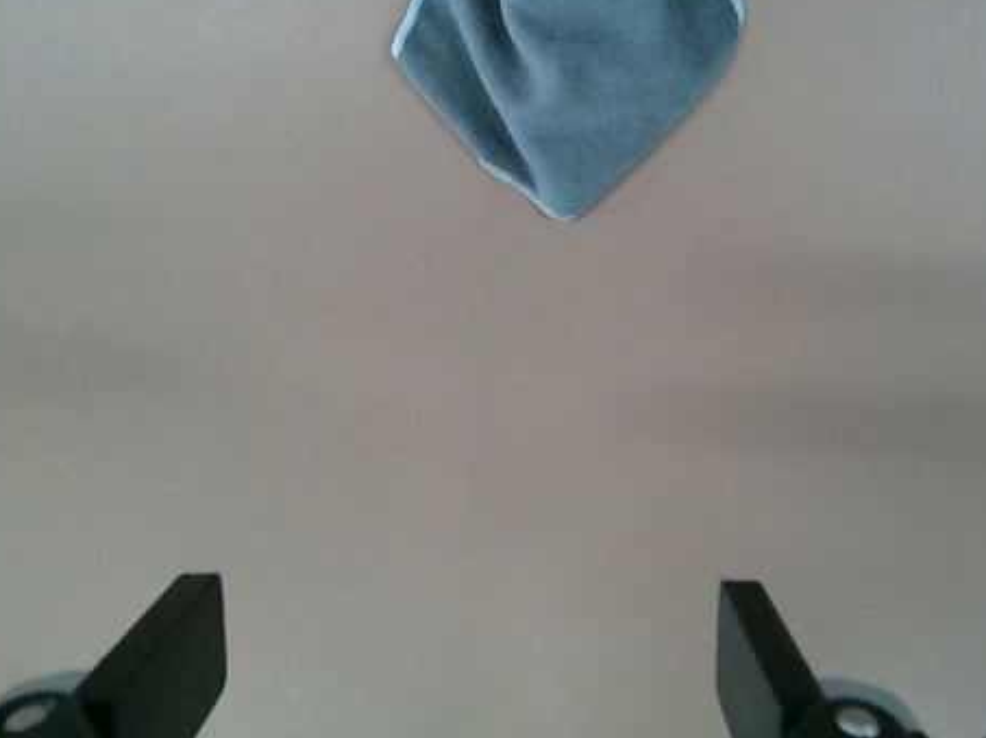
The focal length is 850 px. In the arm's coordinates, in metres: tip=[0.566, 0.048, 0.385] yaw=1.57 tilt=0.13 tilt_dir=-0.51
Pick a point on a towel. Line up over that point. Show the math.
Towel: pixel (560, 35)
Spot straight below the gripper: (549, 247)
Gap right in the picture ≈ 0.008 m
Gap up in the picture ≈ 0.129 m
Picture right, in the arm's axes = (cos(yaw), sin(yaw)) = (cos(1.57), sin(1.57)) = (0.001, 1.000)
Picture up, in the arm's axes = (-sin(yaw), cos(yaw)) = (-1.000, 0.001)
Move = gap right * picture right + gap up * picture up = 0.008 * (0.001, 1.000) + 0.129 * (-1.000, 0.001) = (-0.129, 0.008) m
Target = tip + move = (0.566, 0.048) + (-0.129, 0.008) = (0.437, 0.056) m
Length of the move = sqrt((-0.129)^2 + 0.008^2) = 0.129 m
Already lined up (within 0.02 m)? 0.129 >= 0.02, so no
